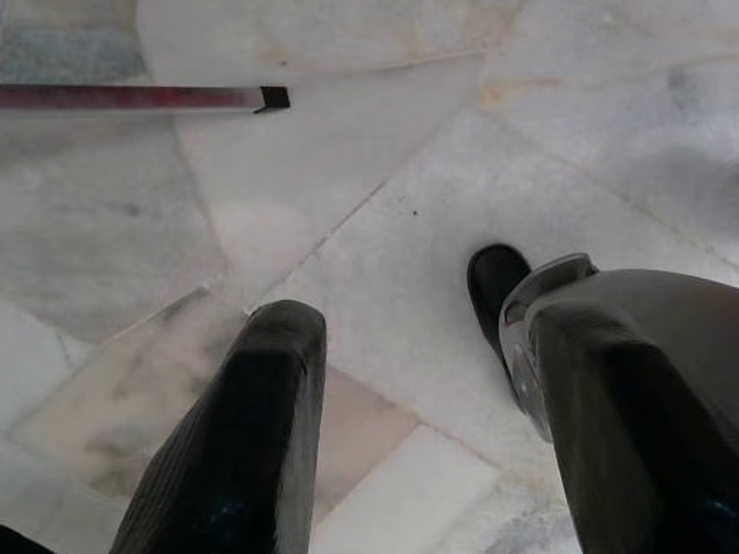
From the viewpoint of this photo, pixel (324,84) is 60.4 cm away.
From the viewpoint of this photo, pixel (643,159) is 58.2 cm away.
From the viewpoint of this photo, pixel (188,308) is 66.3 cm away.
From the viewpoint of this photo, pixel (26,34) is 63.6 cm away.
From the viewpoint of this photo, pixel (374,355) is 64.4 cm away.
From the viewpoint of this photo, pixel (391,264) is 62.6 cm away.
